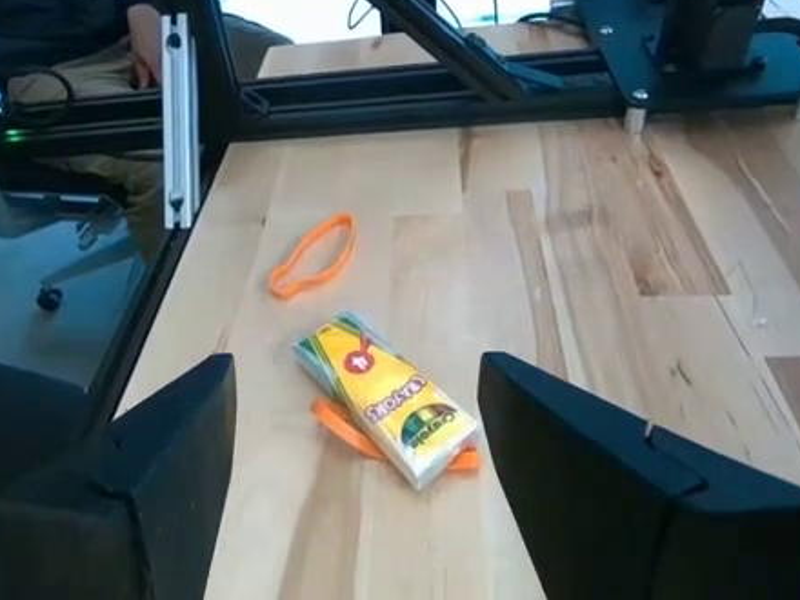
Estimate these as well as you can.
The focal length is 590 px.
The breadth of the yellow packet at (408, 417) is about 4cm.
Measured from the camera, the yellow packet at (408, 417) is 26cm away.
